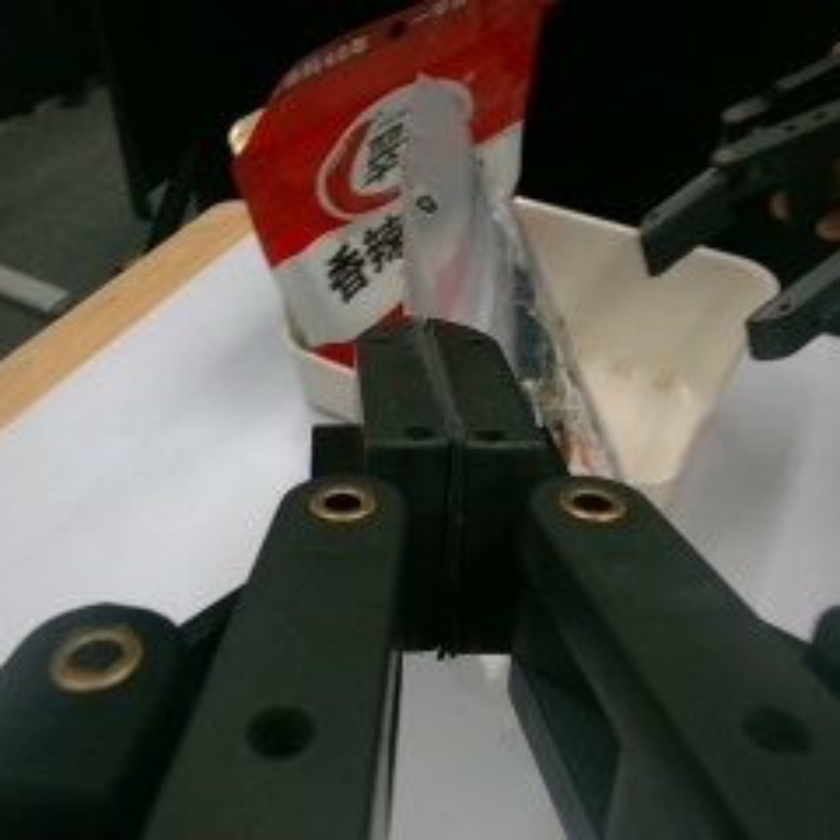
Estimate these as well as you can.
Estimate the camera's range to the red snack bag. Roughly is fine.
About 13 inches

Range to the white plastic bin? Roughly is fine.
About 18 inches

